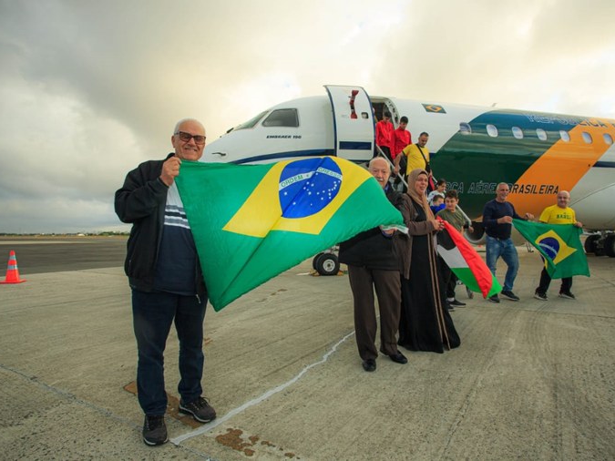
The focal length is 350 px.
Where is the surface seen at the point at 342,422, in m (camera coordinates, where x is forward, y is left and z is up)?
(2.13, -0.22, -1.18)

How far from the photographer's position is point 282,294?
601 cm

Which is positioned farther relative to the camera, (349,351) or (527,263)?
(527,263)

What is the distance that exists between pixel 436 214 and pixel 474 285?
1387 millimetres

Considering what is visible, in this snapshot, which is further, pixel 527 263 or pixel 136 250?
pixel 527 263

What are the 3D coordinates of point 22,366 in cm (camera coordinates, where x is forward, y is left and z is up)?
(306, 242, -116)

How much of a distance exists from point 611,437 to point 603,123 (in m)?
11.8

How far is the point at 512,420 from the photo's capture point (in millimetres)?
2097

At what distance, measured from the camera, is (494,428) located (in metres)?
2.02

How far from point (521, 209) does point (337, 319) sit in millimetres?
7490

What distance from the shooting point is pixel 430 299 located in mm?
3470

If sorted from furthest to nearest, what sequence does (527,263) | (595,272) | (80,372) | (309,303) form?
(527,263), (595,272), (309,303), (80,372)

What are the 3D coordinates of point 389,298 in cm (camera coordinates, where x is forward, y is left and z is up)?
(314, -75, -62)

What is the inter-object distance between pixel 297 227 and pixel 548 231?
18.0ft

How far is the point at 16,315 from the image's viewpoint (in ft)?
15.9

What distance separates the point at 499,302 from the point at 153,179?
5335 millimetres

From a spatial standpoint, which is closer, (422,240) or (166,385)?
(166,385)

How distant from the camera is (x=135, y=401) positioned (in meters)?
2.44

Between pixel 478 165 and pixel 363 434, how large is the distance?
8088 mm

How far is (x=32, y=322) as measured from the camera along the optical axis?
4505 mm

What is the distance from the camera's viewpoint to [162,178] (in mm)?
2040

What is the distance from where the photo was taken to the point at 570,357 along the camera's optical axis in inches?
120

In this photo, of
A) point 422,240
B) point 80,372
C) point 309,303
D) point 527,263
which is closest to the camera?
point 80,372
